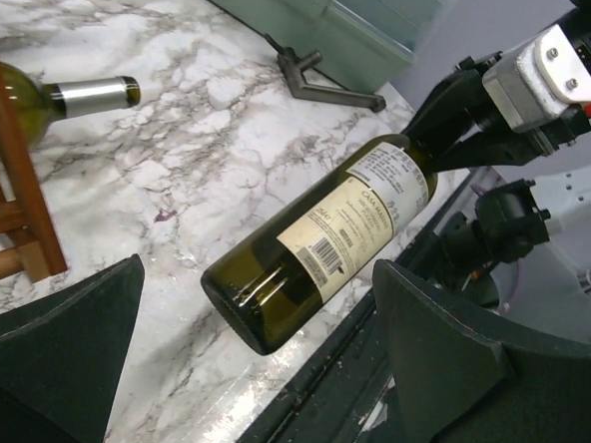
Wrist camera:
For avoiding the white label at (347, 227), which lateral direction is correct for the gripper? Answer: left
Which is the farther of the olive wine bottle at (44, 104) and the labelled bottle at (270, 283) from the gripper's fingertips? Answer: the olive wine bottle
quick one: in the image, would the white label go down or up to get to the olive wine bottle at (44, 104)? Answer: up
